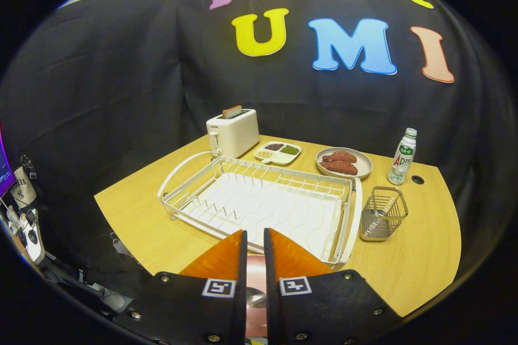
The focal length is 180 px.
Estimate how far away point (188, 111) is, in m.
1.113
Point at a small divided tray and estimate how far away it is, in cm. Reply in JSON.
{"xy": [277, 153], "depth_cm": 69.3}
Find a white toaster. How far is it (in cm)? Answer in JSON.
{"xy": [232, 131], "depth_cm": 63.7}
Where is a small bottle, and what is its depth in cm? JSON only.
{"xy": [402, 155], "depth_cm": 40.6}
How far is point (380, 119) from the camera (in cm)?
60.1
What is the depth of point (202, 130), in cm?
113.8
